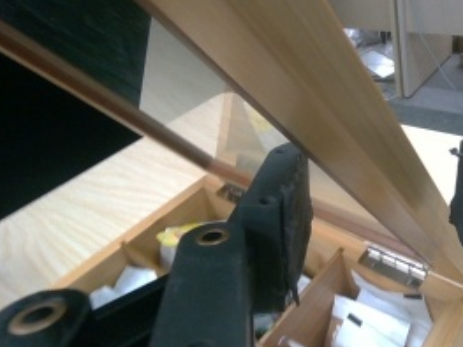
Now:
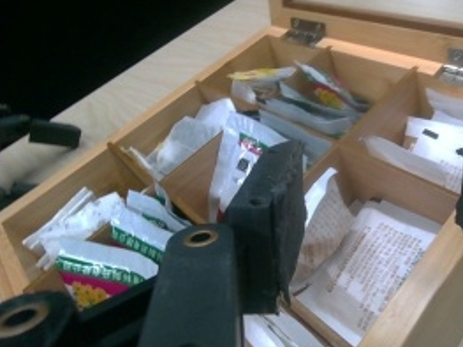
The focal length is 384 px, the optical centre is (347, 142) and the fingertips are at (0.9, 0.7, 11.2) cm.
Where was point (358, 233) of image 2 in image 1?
out of view
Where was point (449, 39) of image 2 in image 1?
[367, 230]
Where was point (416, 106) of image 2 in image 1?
[343, 285]
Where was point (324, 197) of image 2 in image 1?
out of view
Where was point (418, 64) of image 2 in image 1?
[343, 243]
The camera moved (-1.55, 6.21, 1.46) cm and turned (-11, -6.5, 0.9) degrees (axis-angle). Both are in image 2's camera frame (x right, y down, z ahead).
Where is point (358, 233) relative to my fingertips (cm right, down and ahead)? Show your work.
In image 1: out of view, so can't triangulate
Depth ~ 18.9 cm
Right of the camera = (x - centre x) * depth / focal length = (358 - 347) * 18.9 / 384 = 0.5 cm
Down from the camera = (y - centre y) * depth / focal length = (233 - 142) * 18.9 / 384 = 4.5 cm
Offset = (right, down, depth) - fingertips = (0.5, 4.5, 18.9) - (0.9, 0.7, 11.2) = (-0.4, 3.8, 7.7) cm
Between the fingers? no
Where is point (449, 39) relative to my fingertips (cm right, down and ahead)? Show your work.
In image 1: (367, 230)
Lens distortion: small
Corrected for the turn = (367, 230) rotated by (11, 6.5, -0.9) degrees = (411, 155)
Parallax in y = 155 - 39 = 116 px
Pixels from centre = 155 - 142 = 13 px
Depth = (focal length * move down - pixels from centre * move ahead) / parallax = (384 * 6.21 - 13 * 1.46) / 116 = (2384.64 - 18.98) / 116 = 2365.66 / 116 = 20.4 cm
Right of the camera = (x - centre x) * depth / focal length = (449 - 347) * 20.4 / 384 = 5.4 cm
Down from the camera = (y - centre y) * depth / focal length = (39 - 142) * 20.4 / 384 = -5.5 cm
Offset = (right, down, depth) - fingertips = (5.4, -5.5, 20.4) - (0.9, 0.7, 11.2) = (4.5, -6.2, 9.2) cm
Between the fingers? no
